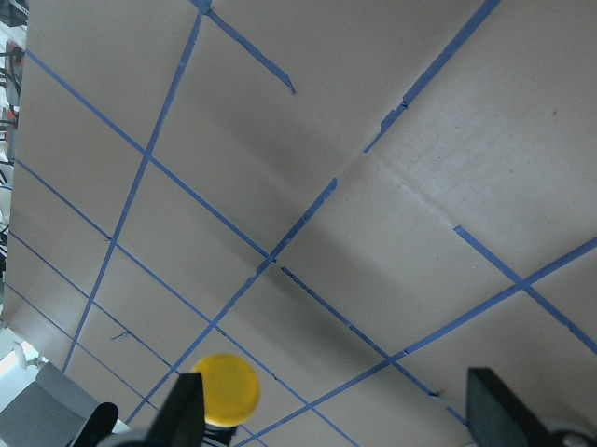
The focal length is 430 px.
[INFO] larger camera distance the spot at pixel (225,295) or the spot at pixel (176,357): spot at pixel (176,357)
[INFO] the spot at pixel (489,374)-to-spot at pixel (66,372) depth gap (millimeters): 1114
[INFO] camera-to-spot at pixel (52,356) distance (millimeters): 1233
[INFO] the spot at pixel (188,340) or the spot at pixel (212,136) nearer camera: spot at pixel (212,136)
